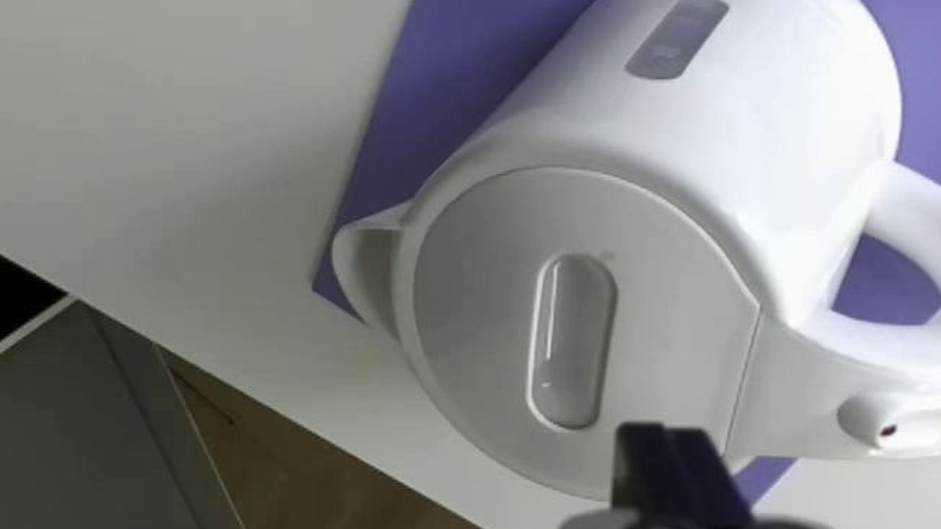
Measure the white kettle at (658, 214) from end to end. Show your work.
Real span: about 14.7 cm
Opposite edges: (535, 69), (864, 457)
Span in the image = sqrt((864 - 535)^2 + (457 - 69)^2) = 509 px
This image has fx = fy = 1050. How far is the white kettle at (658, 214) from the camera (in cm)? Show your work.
Distance from the camera = focal length * real span / span in the image = 1050 * 14.7 / 509 = 30.3 cm
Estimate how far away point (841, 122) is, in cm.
33.7
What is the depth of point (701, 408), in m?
0.294
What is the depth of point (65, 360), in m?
1.686
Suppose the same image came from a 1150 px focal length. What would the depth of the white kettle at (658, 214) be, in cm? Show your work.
Distance from the camera = focal length * real span / span in the image = 1150 * 14.7 / 509 = 33.2 cm
